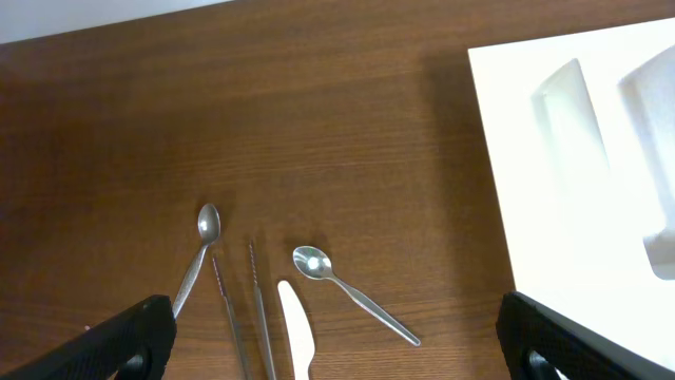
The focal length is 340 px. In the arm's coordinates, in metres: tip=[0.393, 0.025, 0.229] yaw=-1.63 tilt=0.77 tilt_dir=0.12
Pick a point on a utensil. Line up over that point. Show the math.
Utensil: at (310, 259)
Spot straight below the gripper: (380, 301)
Gap right in the image ~ -0.066 m
Gap up in the image ~ 0.038 m
Image right, in the arm's axes = (cos(yaw), sin(yaw)) = (cos(-1.63), sin(-1.63)) = (-0.059, -0.998)
Image up, in the arm's axes = (-sin(yaw), cos(yaw)) = (0.998, -0.059)
Move = gap right * image right + gap up * image up = -0.066 * (-0.059, -0.998) + 0.038 * (0.998, -0.059) = (0.042, 0.064) m
Target = tip + move = (0.393, 0.025) + (0.042, 0.064) = (0.435, 0.089) m
Length of the move = sqrt(0.042**2 + 0.064**2) = 0.077 m
Already lined up (within 0.02 m)? 0.077 >= 0.02, so no
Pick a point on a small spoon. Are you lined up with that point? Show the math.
Small spoon: at (207, 220)
Spot straight below the gripper: (380, 301)
Gap right in the image ~ -0.176 m
Gap up in the image ~ 0.078 m
Image right, in the arm's axes = (cos(yaw), sin(yaw)) = (cos(-1.63), sin(-1.63)) = (-0.059, -0.998)
Image up, in the arm's axes = (-sin(yaw), cos(yaw)) = (0.998, -0.059)
Move = gap right * image right + gap up * image up = -0.176 * (-0.059, -0.998) + 0.078 * (0.998, -0.059) = (0.088, 0.171) m
Target = tip + move = (0.393, 0.025) + (0.088, 0.171) = (0.481, 0.196) m
Length of the move = sqrt(0.088**2 + 0.171**2) = 0.192 m
Lined up (within 0.02 m)? 0.192 >= 0.02, so no
